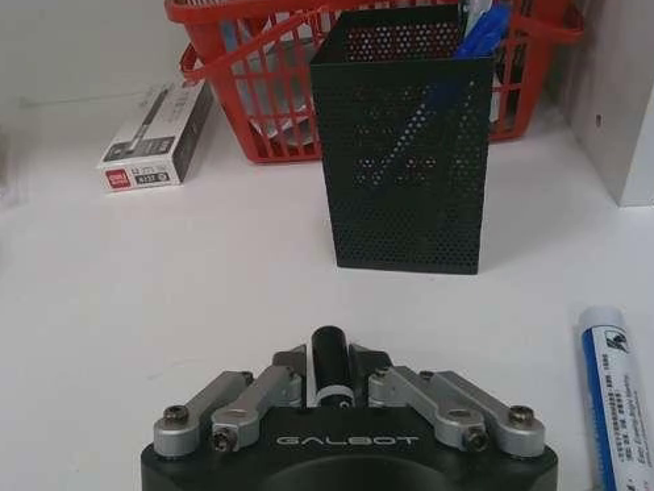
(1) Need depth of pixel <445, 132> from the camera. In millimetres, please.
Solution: From the viewpoint of this photo, pixel <445, 132> is 214 millimeters away.
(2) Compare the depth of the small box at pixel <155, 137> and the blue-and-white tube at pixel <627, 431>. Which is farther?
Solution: For the small box at pixel <155, 137> versus the blue-and-white tube at pixel <627, 431>, the deeper object is the small box.
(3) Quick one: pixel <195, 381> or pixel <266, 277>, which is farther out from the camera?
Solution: Out of pixel <266, 277> and pixel <195, 381>, the one further from the camera is pixel <266, 277>.
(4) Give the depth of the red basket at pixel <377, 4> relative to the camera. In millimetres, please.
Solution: From the viewpoint of this photo, the red basket at pixel <377, 4> is 265 millimeters away.
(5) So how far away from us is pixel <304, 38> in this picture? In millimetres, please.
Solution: The distance from the camera to pixel <304, 38> is 286 millimeters.
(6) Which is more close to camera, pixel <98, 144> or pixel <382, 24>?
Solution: The nearer to the camera, of pixel <98, 144> and pixel <382, 24>, is pixel <382, 24>.
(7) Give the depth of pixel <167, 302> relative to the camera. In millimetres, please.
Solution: In camera coordinates, pixel <167, 302> has a depth of 273 millimeters.
